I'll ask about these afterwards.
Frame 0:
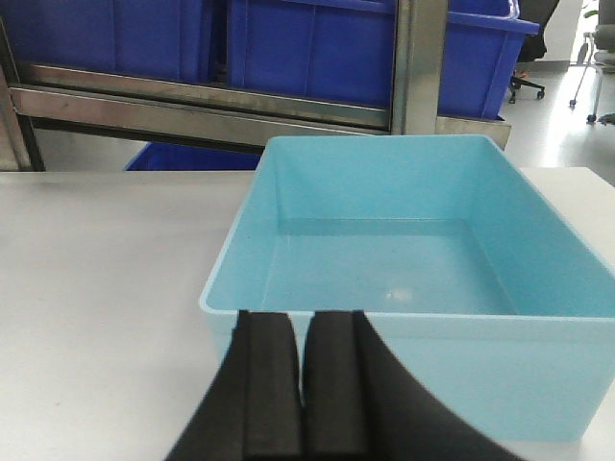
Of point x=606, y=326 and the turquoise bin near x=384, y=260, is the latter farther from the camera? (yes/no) Yes.
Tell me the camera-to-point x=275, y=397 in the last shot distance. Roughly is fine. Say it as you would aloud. Eight centimetres.
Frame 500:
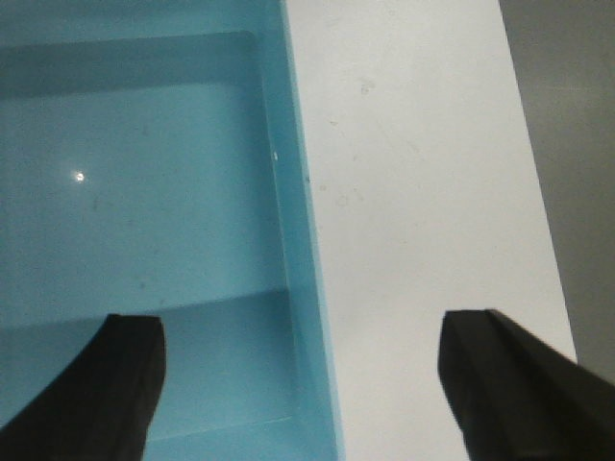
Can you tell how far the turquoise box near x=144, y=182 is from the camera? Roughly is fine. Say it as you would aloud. Thirty-two centimetres.
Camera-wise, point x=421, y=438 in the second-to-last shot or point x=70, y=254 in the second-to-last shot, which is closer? Point x=421, y=438 in the second-to-last shot.
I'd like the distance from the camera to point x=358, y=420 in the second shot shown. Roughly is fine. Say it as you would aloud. Thirty-two centimetres.
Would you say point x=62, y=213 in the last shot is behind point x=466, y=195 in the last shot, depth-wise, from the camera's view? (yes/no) No.
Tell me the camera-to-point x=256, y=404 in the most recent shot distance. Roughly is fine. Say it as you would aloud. Thirty-two centimetres.
